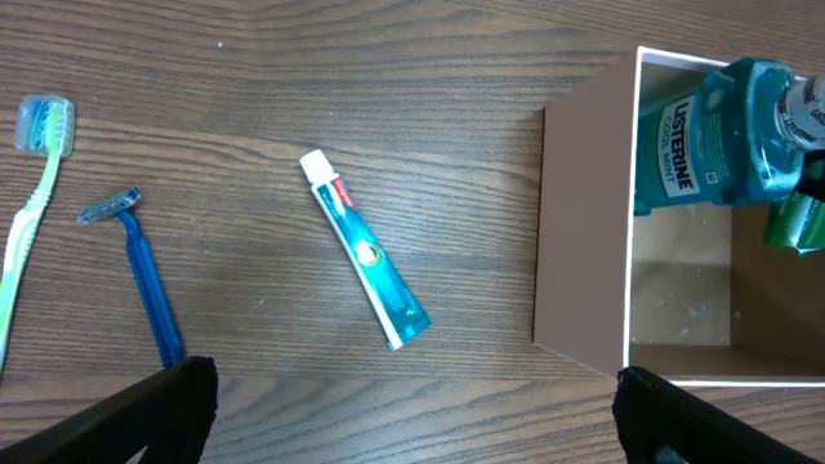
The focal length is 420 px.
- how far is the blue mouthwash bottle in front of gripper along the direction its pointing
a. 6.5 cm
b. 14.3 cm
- b
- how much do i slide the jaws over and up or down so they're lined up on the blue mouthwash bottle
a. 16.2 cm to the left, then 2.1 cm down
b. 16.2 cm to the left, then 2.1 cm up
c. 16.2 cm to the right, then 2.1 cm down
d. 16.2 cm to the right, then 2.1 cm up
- d
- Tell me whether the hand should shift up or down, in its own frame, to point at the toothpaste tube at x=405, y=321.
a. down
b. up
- a
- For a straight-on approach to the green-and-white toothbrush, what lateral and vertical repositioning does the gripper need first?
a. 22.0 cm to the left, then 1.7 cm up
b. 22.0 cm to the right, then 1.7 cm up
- a
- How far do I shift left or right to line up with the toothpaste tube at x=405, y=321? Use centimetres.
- 0.5 cm to the left
